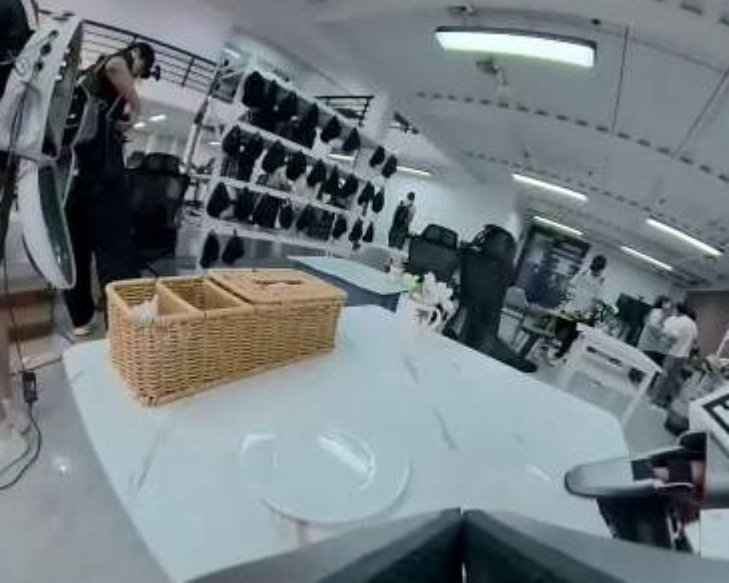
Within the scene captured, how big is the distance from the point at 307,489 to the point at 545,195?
5.657 meters

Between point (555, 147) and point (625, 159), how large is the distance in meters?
0.994

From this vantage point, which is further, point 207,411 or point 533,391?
point 533,391

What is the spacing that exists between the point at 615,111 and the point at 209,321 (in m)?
3.637

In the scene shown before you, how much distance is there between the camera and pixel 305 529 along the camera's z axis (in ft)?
0.614

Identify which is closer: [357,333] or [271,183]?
[357,333]

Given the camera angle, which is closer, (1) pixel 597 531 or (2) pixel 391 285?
(1) pixel 597 531

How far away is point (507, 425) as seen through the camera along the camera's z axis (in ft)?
1.257

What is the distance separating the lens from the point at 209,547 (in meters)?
0.159

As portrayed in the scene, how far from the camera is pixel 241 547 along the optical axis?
16.4 centimetres

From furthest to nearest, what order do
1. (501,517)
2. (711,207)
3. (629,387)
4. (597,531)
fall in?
(711,207) > (629,387) > (597,531) > (501,517)

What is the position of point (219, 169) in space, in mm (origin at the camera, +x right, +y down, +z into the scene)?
(-1114, -931, 2315)

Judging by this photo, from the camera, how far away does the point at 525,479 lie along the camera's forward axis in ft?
0.880

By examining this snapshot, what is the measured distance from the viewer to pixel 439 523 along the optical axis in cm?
7.7

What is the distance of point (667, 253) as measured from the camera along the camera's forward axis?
346.1 centimetres

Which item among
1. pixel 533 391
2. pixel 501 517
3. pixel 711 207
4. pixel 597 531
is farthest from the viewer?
pixel 711 207

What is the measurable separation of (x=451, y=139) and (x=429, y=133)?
0.584 metres

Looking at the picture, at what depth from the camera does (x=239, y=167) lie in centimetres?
246.3

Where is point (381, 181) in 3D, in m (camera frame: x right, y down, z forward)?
(0.166, -1.333, 3.708)

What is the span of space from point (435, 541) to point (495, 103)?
173.51 inches

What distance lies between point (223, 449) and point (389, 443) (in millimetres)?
168

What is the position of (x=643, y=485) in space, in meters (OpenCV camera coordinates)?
(0.198, 0.138, 0.126)

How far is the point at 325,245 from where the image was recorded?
350.5cm
